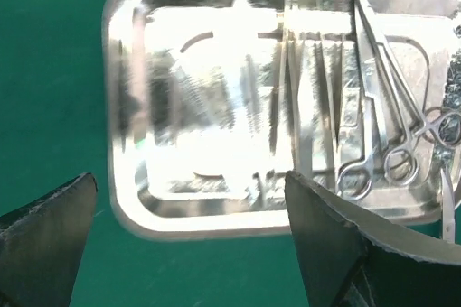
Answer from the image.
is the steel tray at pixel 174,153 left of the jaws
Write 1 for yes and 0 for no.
1
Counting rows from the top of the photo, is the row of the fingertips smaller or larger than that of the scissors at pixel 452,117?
The row number is larger for the fingertips.
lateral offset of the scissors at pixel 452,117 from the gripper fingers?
Approximately 17.9 cm to the right.
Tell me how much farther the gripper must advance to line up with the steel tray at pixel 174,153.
About 5.1 cm, forward only.
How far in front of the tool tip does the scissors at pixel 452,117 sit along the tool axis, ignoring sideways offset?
Approx. 8.1 cm.
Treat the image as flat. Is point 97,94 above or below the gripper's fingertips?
In the image, point 97,94 is above the gripper's fingertips.
